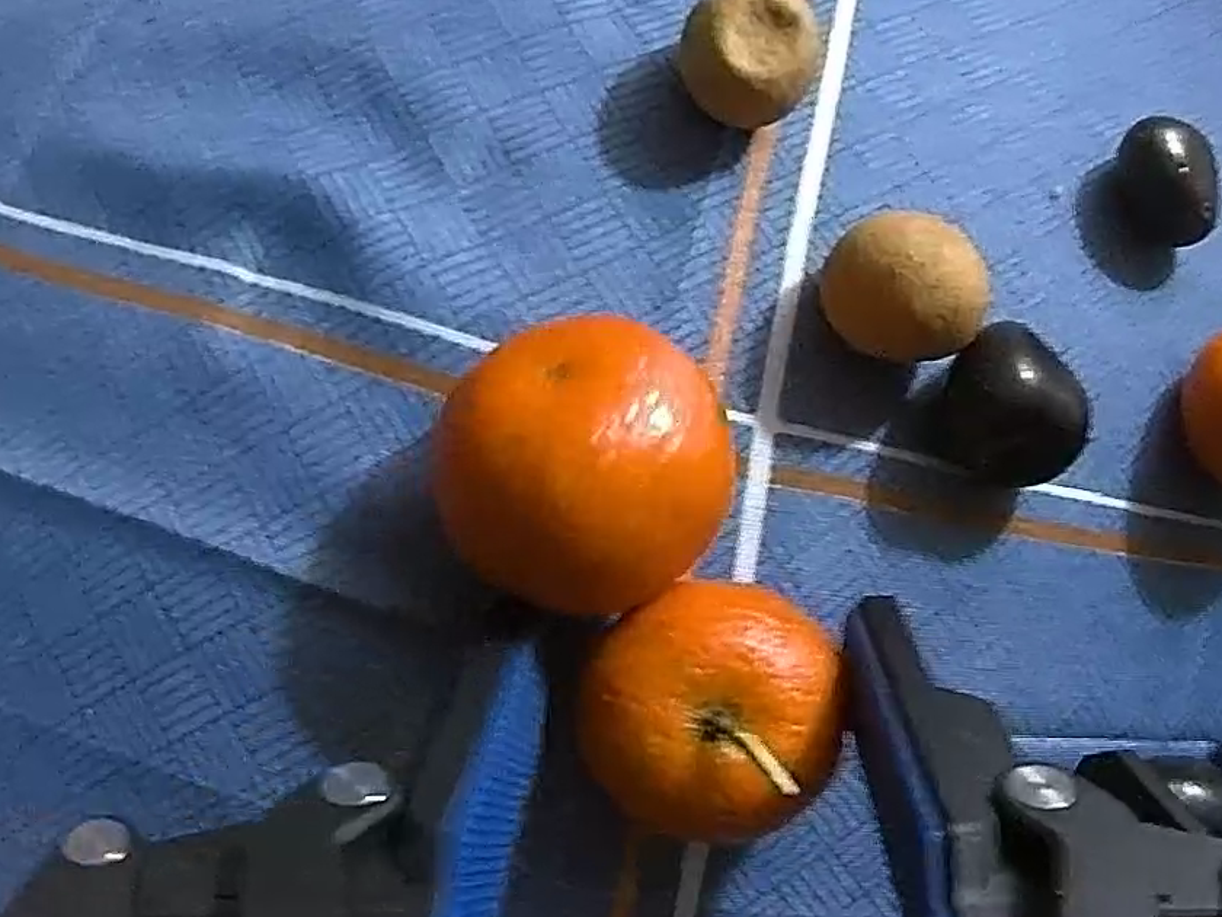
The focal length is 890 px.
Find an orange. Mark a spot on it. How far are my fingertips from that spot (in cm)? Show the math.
Where the fingertips would meet: pixel (683, 610), depth ≈ 13.1 cm
Orange: pixel (585, 456), depth ≈ 10.4 cm
Ahead = object depth - fingertip depth = 10.4 - 13.1 = -2.7 cm
Right of the fingertips ≈ -1.1 cm
Down from the fingertips ≈ -2.6 cm
Distance = √(ahead² + right² + down²) = √((-2.7)² + (-1.1)² + (-2.6)²) = 3.9 cm
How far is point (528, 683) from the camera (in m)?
0.11
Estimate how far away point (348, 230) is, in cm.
13.5
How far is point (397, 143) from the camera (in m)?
0.14
